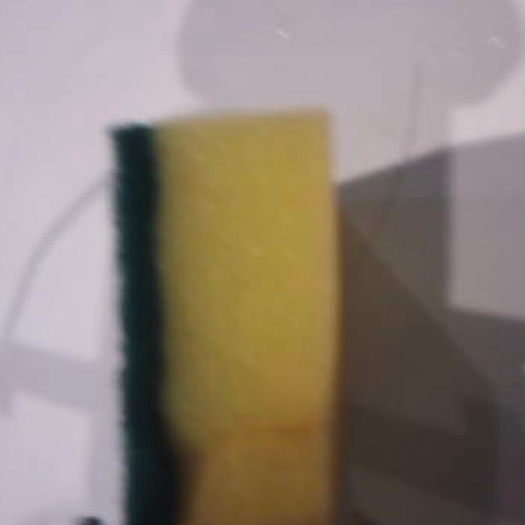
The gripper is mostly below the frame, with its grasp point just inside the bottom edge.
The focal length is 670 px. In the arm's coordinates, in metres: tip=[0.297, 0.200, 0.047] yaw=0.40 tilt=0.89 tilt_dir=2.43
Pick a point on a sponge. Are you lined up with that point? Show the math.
Sponge: pixel (235, 347)
Going straight down, the gripper lands at: (231, 517)
Gap right in the picture ≈ 0.005 m
Gap up in the picture ≈ 0.023 m
Picture right, in the arm's axes = (cos(yaw), sin(yaw)) = (cos(0.40), sin(0.40)) = (0.921, 0.389)
Picture up, in the arm's axes = (-sin(yaw), cos(yaw)) = (-0.389, 0.921)
Move = gap right · picture right + gap up · picture up = 0.005 · (0.921, 0.389) + 0.023 · (-0.389, 0.921) = (-0.004, 0.023) m
New position = tip + move = (0.297, 0.200) + (-0.004, 0.023) = (0.293, 0.223) m
Distance to move = √((-0.004)² + 0.023²) = 0.023 m
Lined up (within 0.02 m)? 0.023 ≥ 0.02, so no
